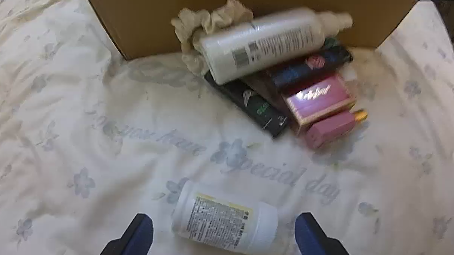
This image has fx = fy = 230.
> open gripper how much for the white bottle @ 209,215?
roughly 3.1 cm
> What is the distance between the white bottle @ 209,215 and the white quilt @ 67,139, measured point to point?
roughly 14.3 cm
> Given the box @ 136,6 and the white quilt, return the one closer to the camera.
the box
